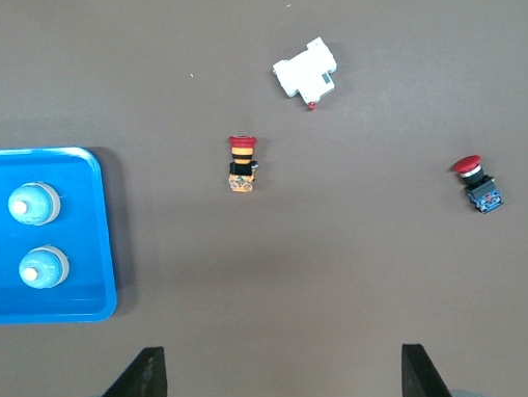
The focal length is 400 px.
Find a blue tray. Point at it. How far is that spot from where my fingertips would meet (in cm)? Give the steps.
Where the fingertips would meet: pixel (284, 352), depth ≈ 16.4 cm
Blue tray: pixel (85, 297), depth ≈ 63.3 cm
Ahead = object depth - fingertip depth = 63.3 - 16.4 = 46.9 cm
Right of the fingertips ≈ -34.7 cm
Down from the fingertips ≈ 8.5 cm
Distance = √(ahead² + right² + down²) = √(46.9² + (-34.7)² + 8.5²) = 59.0 cm
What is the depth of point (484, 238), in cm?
59.6
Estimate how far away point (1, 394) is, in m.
0.673
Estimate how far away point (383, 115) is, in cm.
57.1
